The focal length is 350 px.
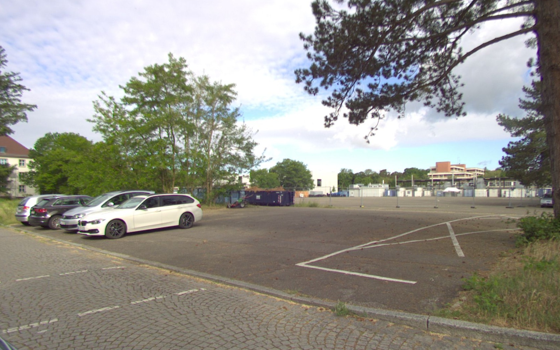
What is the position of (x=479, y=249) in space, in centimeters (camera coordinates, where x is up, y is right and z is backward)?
(-169, 465, -791)

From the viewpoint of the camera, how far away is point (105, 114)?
2206 centimetres

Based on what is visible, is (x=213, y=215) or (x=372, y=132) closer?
(x=372, y=132)

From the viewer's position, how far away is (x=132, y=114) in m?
22.0

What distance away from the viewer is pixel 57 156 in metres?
78.1

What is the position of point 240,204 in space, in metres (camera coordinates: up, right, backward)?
(-2.35, -3.26, -28.53)

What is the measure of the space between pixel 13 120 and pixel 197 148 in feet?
202

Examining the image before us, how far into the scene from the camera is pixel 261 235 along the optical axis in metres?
11.6

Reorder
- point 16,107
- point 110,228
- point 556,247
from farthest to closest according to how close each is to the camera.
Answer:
point 16,107, point 110,228, point 556,247

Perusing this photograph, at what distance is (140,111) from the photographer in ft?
74.5

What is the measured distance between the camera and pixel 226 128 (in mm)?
28068

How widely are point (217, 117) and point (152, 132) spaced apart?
5.94 metres

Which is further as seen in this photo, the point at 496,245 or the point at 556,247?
the point at 496,245

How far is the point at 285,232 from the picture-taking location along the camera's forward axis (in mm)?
12231

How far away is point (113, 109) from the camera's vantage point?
77.2 feet

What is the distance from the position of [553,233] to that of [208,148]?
22.8 metres

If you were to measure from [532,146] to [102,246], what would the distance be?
41492 mm

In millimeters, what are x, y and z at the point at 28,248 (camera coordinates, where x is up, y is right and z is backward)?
(-2064, -7230, -10151)

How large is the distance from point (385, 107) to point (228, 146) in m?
16.3

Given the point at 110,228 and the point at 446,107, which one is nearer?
the point at 110,228

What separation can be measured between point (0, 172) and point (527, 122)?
83.2 meters

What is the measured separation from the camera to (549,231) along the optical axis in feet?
28.8

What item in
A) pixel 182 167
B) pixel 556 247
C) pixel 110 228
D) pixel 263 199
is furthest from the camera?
pixel 263 199
